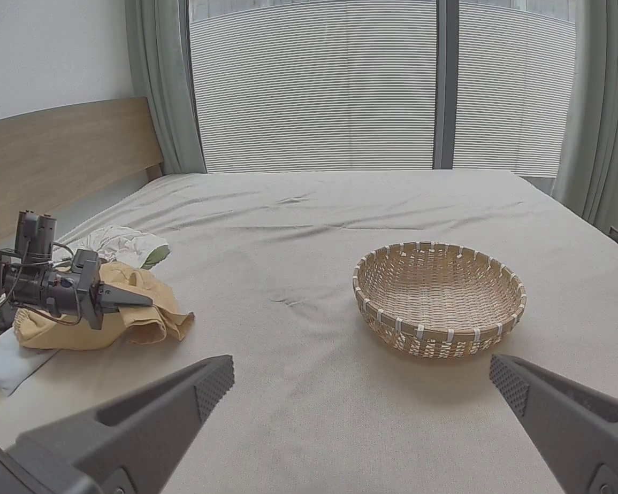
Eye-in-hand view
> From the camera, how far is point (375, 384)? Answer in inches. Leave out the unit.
13.6
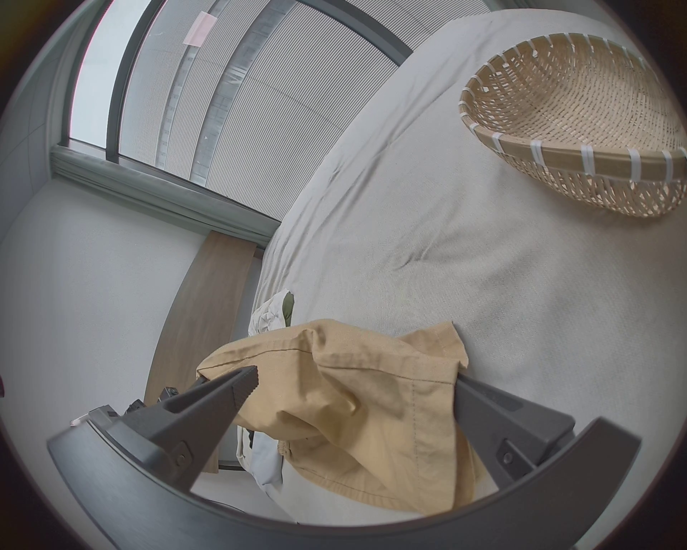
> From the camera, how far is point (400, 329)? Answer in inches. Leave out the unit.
8.4
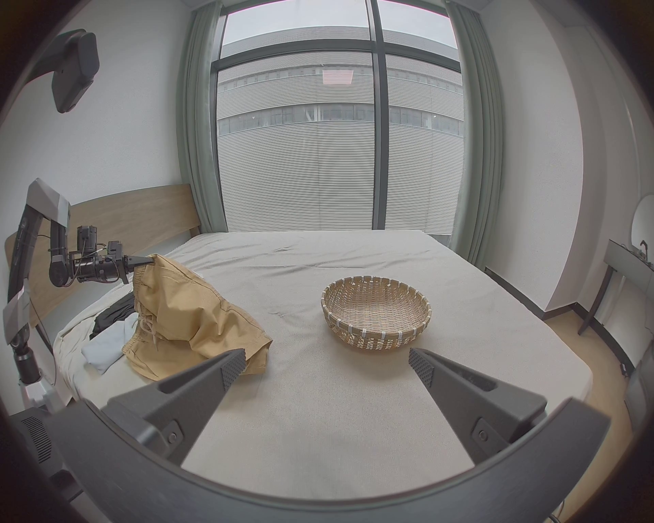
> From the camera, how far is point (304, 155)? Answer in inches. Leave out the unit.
51.2
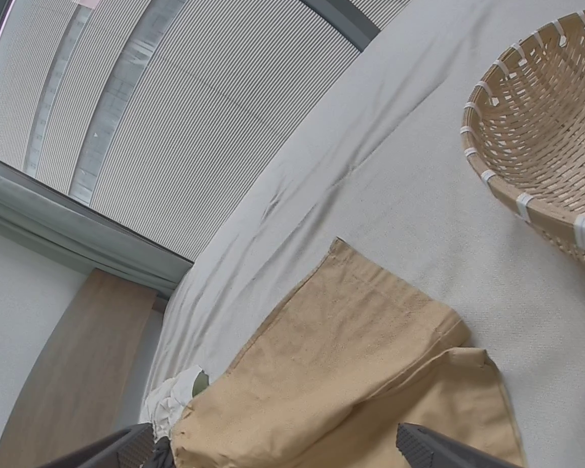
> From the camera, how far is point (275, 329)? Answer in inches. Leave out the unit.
14.8
